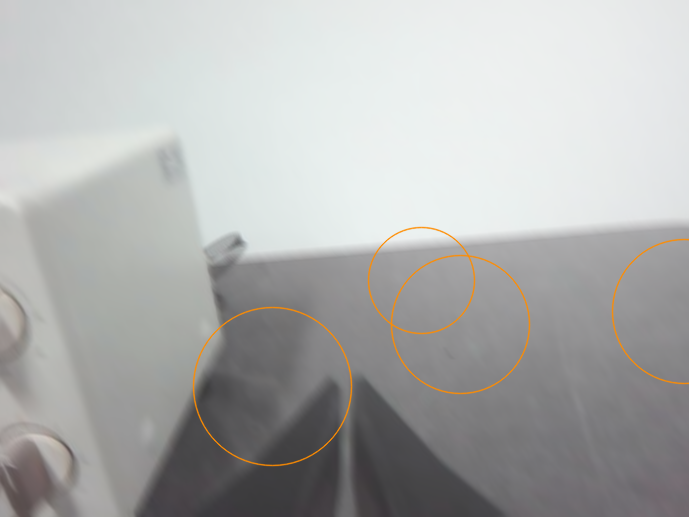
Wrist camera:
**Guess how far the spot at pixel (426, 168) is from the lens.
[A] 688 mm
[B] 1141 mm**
A

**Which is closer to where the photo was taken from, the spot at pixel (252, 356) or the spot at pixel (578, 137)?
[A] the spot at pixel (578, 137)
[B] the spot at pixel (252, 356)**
B

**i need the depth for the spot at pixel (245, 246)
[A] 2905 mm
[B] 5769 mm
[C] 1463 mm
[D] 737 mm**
D

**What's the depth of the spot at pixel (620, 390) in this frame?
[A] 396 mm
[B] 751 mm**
A

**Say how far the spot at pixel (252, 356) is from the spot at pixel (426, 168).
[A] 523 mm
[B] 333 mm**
B

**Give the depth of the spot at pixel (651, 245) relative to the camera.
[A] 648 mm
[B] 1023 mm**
A

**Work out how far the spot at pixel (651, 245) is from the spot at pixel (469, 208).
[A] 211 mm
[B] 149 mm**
A

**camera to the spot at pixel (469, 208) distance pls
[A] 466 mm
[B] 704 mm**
B

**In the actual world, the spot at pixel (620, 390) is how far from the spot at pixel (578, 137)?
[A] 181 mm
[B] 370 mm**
B

